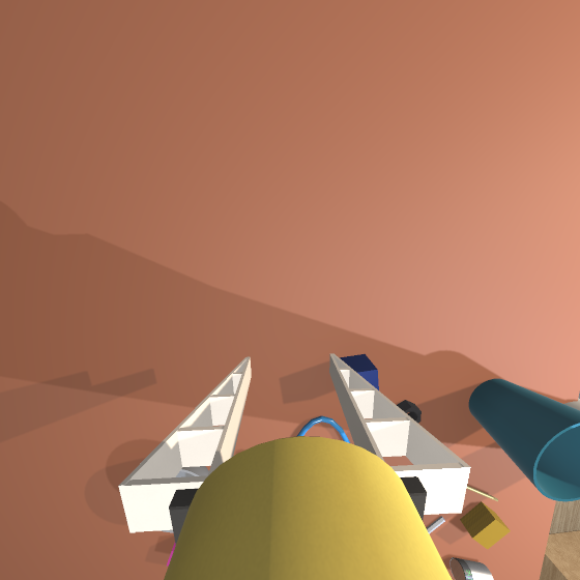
Has the cup at column 531, row 433 got more than 40 centimetres of space between it and the camera?
A. No
B. Yes
Answer: A. No
Does the battery at column 469, row 570 fall at a range of less than 80 centimetres from the camera?
A. Yes
B. No
Answer: A. Yes
Checking: how far is the nut at column 409, row 407 from my camera right now?
A. 26.0 centimetres
B. 12.1 centimetres
Answer: A. 26.0 centimetres
Estimate depth: the surface at column 166, row 260.
A. 49.2 centimetres
B. 22.6 centimetres
C. 33.3 centimetres
Answer: B. 22.6 centimetres
How far does the camera sit from the hex key at column 435, row 524?
A. 31.1 centimetres
B. 14.4 centimetres
C. 21.1 centimetres
D. 45.8 centimetres
Answer: A. 31.1 centimetres
Which is closer: the surface at column 76, row 368, the block at column 484, row 525?
A. the block at column 484, row 525
B. the surface at column 76, row 368
Answer: B. the surface at column 76, row 368
